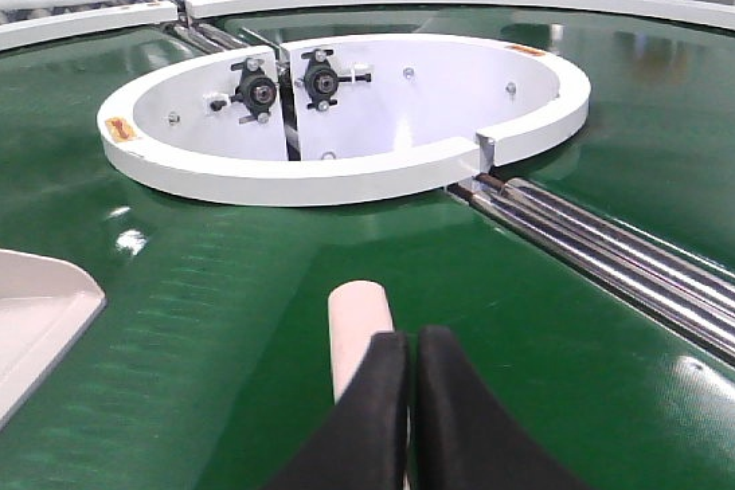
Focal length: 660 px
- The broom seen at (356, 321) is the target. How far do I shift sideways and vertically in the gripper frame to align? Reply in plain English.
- To center the broom seen at (356, 321) on the tool axis, the gripper moves 2.9 centimeters to the left and 14.1 centimeters down.
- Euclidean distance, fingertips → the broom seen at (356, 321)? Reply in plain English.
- The separation between the fingertips and the broom seen at (356, 321) measures 29.4 centimeters.
